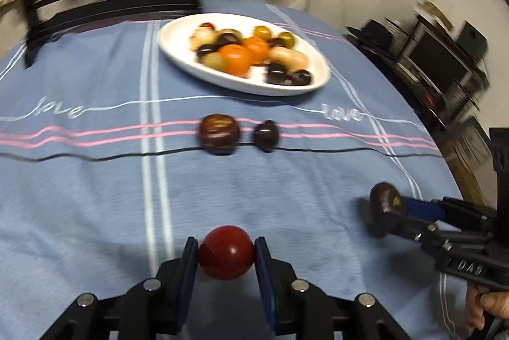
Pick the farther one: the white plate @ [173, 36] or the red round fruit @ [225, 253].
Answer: white plate
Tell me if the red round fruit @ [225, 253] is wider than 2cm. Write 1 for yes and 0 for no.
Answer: 1
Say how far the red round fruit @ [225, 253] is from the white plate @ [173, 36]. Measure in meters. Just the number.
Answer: 0.318
